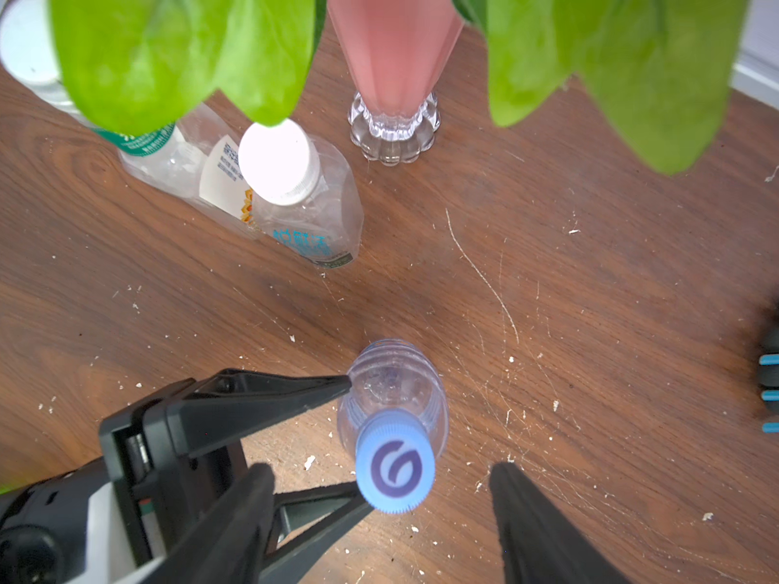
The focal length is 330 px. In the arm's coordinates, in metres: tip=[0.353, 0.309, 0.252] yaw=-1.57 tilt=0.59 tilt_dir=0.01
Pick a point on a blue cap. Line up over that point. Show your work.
Blue cap: at (396, 465)
Going straight down, the gripper lands at: (371, 445)
Error right in the image ≈ 0.009 m
Error up in the image ≈ -0.006 m
Image right, in the arm's axes = (cos(yaw), sin(yaw)) = (cos(-1.57), sin(-1.57)) = (0.001, -1.000)
Image up, in the arm's axes = (-sin(yaw), cos(yaw)) = (1.000, 0.001)
Move = error right × image right + error up × image up = 0.009 × (0.001, -1.000) + (-0.006) × (1.000, 0.001) = (-0.006, -0.009) m
Target = tip + move = (0.353, 0.309) + (-0.006, -0.009) = (0.347, 0.300) m
Length of the move = √((-0.006)² + (-0.009)²) = 0.011 m
Lined up before moving (within 0.02 m)? 0.011 < 0.02, so yes
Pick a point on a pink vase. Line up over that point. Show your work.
Pink vase: at (399, 37)
Going straight down, the gripper lands at: (371, 445)
Error right in the image ≈ 0.014 m
Error up in the image ≈ 0.191 m
Image right, in the arm's axes = (cos(yaw), sin(yaw)) = (cos(-1.57), sin(-1.57)) = (0.001, -1.000)
Image up, in the arm's axes = (-sin(yaw), cos(yaw)) = (1.000, 0.001)
Move = error right × image right + error up × image up = 0.014 × (0.001, -1.000) + 0.191 × (1.000, 0.001) = (0.191, -0.014) m
Target = tip + move = (0.353, 0.309) + (0.191, -0.014) = (0.544, 0.295) m
Length of the move = √(0.191² + (-0.014)²) = 0.192 m
Lined up before moving (within 0.02 m)? 0.192 ≥ 0.02, so no
